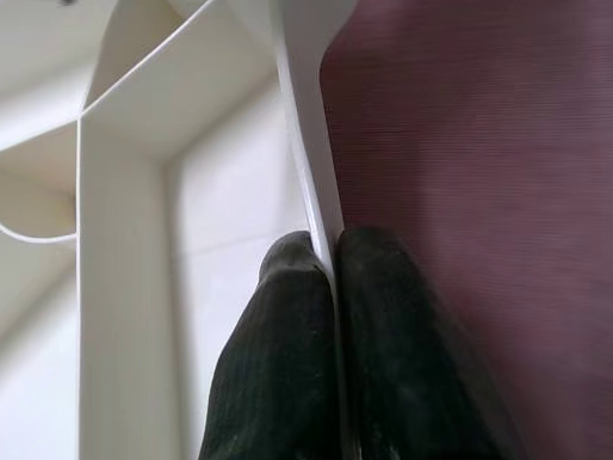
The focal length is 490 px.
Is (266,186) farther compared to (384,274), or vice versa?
(266,186)

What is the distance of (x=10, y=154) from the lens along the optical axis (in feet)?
0.538

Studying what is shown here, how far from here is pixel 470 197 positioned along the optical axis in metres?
0.135

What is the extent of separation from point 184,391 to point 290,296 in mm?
89

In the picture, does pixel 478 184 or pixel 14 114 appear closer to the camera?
pixel 478 184

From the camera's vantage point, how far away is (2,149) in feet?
0.533

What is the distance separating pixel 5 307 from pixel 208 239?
0.322 ft

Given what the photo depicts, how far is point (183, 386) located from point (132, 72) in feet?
0.299

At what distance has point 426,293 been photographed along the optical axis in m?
0.067

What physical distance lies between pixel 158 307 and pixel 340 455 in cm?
10.0

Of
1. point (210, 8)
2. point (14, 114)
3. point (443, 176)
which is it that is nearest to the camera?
point (210, 8)

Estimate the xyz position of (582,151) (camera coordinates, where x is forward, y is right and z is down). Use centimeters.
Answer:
(12.7, 7.1, -2.0)

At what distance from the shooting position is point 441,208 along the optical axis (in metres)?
0.138

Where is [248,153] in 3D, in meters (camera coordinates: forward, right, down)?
(0.151, -0.018, -0.024)

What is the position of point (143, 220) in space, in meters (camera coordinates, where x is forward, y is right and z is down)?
(0.153, -0.052, -0.003)

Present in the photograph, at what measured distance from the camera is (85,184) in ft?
0.455

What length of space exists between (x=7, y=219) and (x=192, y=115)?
0.073m

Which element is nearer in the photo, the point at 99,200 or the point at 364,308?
the point at 364,308

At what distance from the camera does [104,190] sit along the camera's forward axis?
14.3cm

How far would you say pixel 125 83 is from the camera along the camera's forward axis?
0.440ft

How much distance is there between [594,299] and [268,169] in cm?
9.2

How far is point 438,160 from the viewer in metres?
0.140

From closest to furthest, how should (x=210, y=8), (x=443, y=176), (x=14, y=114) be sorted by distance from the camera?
(x=210, y=8) < (x=443, y=176) < (x=14, y=114)
